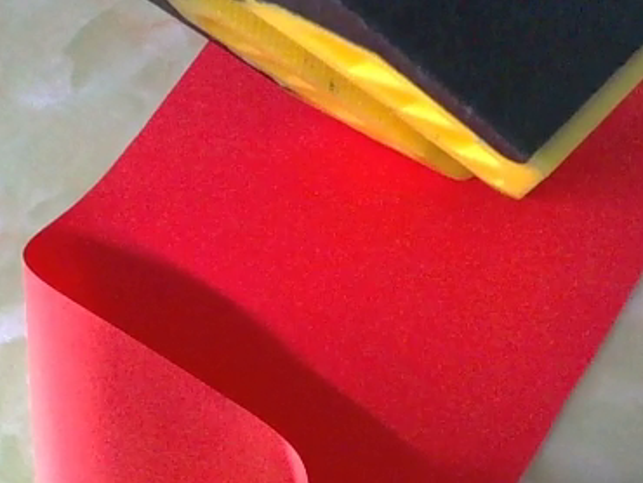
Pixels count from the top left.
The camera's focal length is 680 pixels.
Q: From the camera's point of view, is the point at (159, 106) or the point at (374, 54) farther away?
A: The point at (159, 106)
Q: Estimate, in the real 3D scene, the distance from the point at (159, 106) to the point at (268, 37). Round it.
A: 5 cm
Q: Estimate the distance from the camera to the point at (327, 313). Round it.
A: 12 cm
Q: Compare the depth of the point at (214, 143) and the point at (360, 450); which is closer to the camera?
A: The point at (360, 450)
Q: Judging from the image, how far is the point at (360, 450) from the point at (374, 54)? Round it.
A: 7 cm
